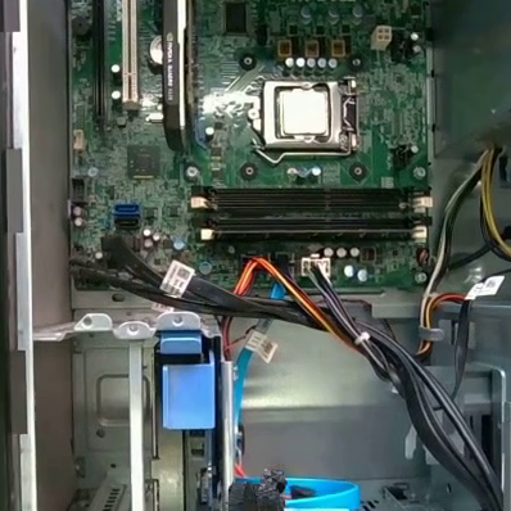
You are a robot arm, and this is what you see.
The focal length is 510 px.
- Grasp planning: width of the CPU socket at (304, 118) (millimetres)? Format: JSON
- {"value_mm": 50}
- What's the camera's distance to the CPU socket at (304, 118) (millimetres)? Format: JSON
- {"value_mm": 342}
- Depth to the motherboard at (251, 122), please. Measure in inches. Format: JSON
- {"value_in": 13.5}
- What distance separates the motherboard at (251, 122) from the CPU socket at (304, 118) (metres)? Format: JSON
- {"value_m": 0.036}
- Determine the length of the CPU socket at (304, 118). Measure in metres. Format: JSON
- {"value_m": 0.071}
